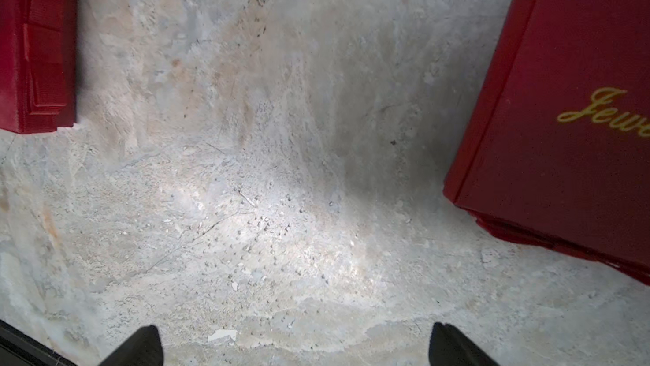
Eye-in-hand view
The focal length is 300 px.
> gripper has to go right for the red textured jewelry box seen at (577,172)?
Yep
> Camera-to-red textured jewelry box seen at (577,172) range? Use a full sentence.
The camera is separated from the red textured jewelry box seen at (577,172) by 103 mm.
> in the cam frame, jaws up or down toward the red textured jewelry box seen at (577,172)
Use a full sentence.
In the camera picture, the jaws need to travel toward the red textured jewelry box seen at (577,172) by going up.
